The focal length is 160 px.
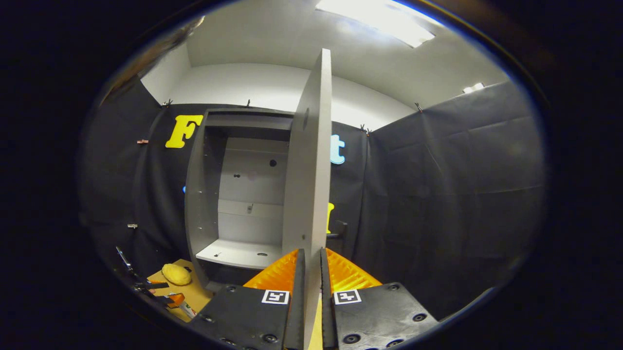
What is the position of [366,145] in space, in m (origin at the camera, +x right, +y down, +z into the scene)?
(0.420, -0.299, 1.156)

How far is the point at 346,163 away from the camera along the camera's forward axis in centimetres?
107.9

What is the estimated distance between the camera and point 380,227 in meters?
0.854

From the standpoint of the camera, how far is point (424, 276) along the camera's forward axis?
18.13 inches

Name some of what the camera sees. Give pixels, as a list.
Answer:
- door [306,184]

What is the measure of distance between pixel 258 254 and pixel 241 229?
5.83 inches

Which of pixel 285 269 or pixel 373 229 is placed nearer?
pixel 285 269

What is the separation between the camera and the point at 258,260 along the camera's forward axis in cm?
36.2

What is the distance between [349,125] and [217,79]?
1.536 m

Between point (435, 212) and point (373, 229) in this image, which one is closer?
point (435, 212)

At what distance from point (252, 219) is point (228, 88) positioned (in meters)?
1.568

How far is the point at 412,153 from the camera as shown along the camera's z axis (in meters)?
0.747

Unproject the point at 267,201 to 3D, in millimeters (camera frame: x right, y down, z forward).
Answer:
(-163, 91, 545)

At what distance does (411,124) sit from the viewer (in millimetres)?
772

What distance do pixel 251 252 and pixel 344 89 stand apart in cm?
207.1

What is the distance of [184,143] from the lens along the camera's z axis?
74.6cm

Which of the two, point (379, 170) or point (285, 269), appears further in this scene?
point (379, 170)

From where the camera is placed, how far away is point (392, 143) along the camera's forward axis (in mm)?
908
